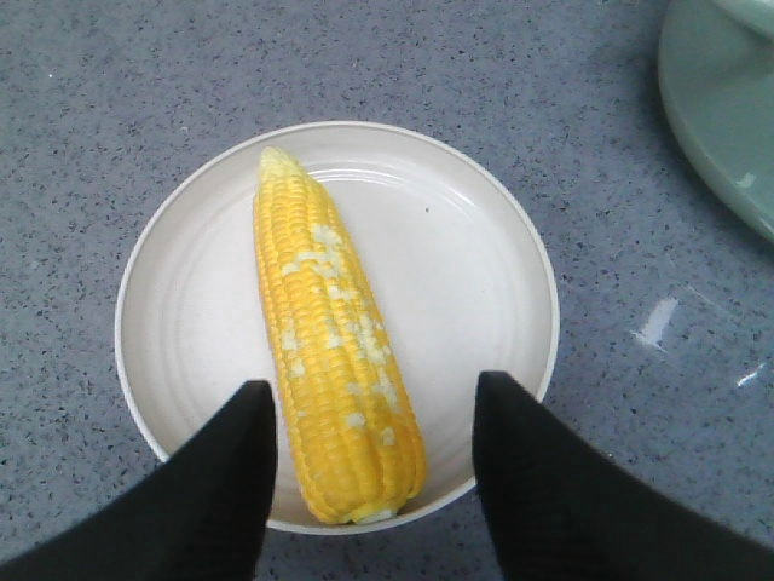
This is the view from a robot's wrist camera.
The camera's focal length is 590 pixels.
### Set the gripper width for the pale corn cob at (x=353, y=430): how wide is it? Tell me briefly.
Maybe 1.7 in.

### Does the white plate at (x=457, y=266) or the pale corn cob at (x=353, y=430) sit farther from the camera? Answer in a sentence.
The white plate is further away.

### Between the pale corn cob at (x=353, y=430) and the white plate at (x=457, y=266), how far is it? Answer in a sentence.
I'd say 4.3 in.

